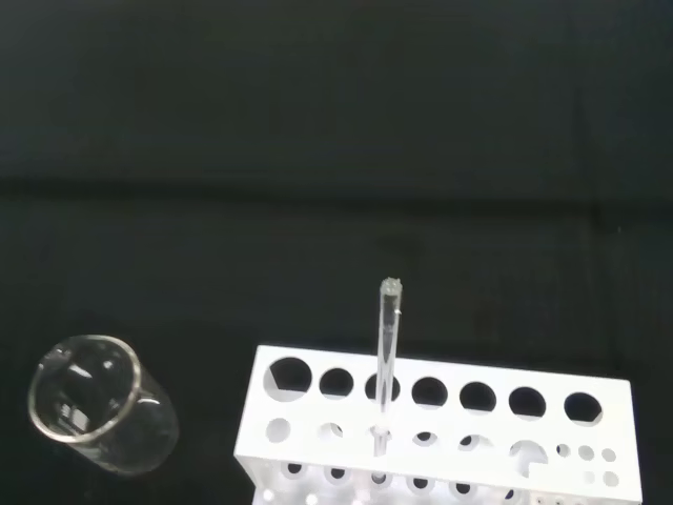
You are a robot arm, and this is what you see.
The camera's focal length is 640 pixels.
Q: In this photo, does pixel (204, 417) lie less than 1 metre from the point the shot was taken from?
A: yes
Q: Find the distance between pixel (204, 417) and pixel (588, 357). Answer in meters.
A: 0.290
Q: Please tell me the depth of pixel (221, 478) as seen from the camera. Answer in meters.
A: 0.452
Q: Pixel (566, 485) is how far from the camera? Answer in meters.
A: 0.355
Q: Any idea how far pixel (70, 41) is from pixel (221, 478)? Answer in meters.
A: 0.528
